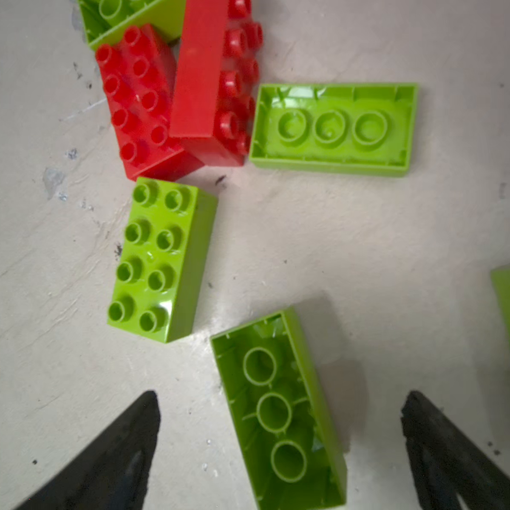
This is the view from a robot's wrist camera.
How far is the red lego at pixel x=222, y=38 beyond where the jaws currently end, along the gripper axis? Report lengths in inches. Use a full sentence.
Looking down the gripper's axis, the fingertips are behind the red lego at pixel x=222, y=38 by 2.8 in.
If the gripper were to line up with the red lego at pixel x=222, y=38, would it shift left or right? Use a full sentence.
Horizontally, the red lego at pixel x=222, y=38 is offset from the gripper to the left.
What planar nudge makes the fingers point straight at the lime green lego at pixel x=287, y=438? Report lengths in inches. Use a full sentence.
The lateral and vertical move bringing the gripper in line with the lime green lego at pixel x=287, y=438 is 0.1 in right and 0.6 in down.
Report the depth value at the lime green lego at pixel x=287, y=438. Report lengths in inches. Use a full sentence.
The distance between the lens and the lime green lego at pixel x=287, y=438 is 4.0 in.
